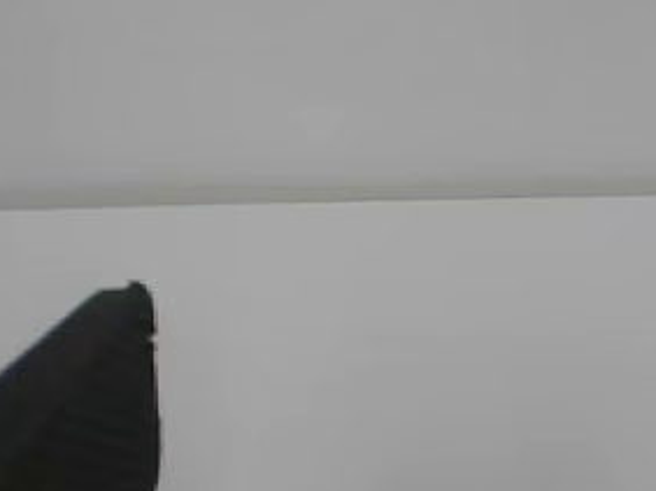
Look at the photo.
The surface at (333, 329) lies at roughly 21.2 inches from the camera.
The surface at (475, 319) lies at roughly 21.1 inches from the camera.
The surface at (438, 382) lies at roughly 20.1 inches from the camera.
